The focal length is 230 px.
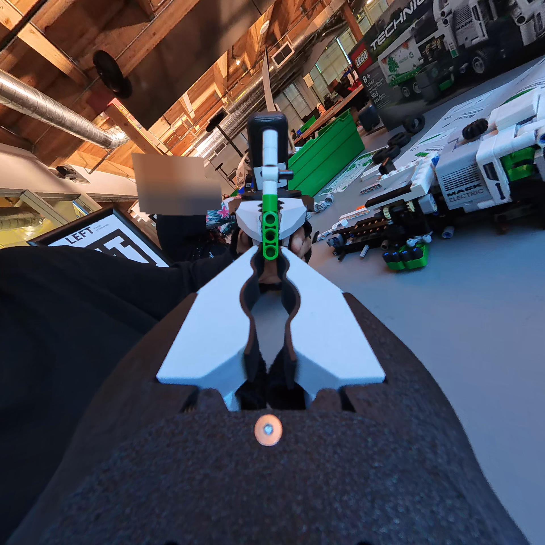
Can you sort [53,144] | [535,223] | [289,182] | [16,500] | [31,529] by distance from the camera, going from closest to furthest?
[31,529] → [535,223] → [16,500] → [289,182] → [53,144]

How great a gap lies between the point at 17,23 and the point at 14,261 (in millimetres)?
3203

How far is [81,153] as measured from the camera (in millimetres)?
4151

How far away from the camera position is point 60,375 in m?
0.24

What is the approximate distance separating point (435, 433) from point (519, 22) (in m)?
0.55

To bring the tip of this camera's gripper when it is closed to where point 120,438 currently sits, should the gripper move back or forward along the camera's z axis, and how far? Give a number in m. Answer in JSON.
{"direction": "back", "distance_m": 0.101}

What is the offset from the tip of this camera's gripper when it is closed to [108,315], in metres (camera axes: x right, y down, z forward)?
(-0.232, 0.076, 0.173)

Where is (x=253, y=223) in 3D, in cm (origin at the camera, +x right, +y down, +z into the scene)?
(-1.5, -3.7, 17.5)

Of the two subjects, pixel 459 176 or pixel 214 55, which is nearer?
pixel 459 176

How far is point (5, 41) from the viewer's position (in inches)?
76.35

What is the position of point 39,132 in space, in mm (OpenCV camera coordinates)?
(-3246, -1944, 3180)

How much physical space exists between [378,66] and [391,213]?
1.575 feet

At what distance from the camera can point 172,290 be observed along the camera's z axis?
1.355 ft

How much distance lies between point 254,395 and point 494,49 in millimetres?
585

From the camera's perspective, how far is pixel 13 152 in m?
2.88

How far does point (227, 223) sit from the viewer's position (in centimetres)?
127.0

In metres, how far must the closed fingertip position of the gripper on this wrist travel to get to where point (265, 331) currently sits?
0.17

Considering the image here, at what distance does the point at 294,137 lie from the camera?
454.8cm

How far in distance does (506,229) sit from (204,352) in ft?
0.71

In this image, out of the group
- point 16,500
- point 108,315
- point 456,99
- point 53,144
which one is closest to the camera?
point 16,500

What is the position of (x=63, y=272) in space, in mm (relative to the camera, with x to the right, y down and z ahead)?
(-289, 0, 315)

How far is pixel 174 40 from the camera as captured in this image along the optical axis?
129.00 inches

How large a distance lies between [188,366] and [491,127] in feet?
0.75

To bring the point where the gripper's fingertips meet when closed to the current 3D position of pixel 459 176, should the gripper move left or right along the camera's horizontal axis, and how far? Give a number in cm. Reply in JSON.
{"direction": "right", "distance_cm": 12.9}

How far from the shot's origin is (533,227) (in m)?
0.15

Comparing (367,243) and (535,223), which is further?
(367,243)

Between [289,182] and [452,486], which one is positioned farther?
[289,182]
